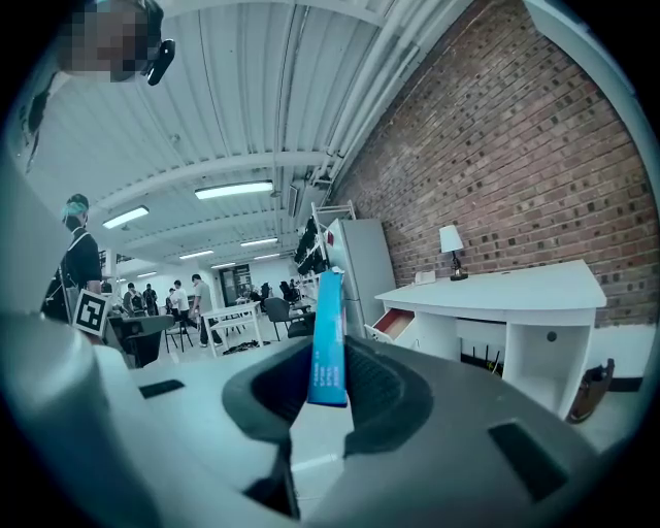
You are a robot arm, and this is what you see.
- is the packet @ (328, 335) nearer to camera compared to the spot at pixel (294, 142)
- Yes
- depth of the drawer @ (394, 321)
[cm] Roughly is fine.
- ~109 centimetres
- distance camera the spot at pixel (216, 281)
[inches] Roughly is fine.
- ~155 inches
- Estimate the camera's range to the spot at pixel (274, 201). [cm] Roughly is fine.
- ~324 centimetres
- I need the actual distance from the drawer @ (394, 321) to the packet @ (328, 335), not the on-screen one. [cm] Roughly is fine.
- ~118 centimetres
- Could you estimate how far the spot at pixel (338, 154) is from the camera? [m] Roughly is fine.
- ~1.83 metres
